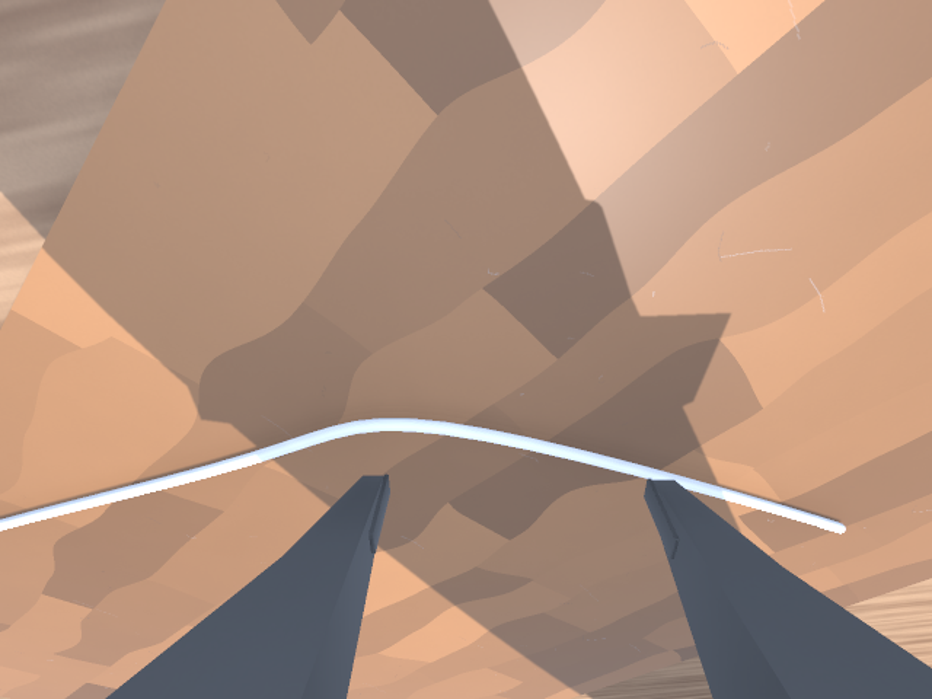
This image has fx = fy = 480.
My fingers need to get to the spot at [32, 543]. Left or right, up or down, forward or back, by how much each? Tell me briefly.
Shift 175 mm left, 49 mm down and 18 mm forward.

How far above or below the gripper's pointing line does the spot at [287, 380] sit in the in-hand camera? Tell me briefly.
That's 28 mm up, gripper frame.

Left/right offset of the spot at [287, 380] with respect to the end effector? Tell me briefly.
It comes to 64 mm left.

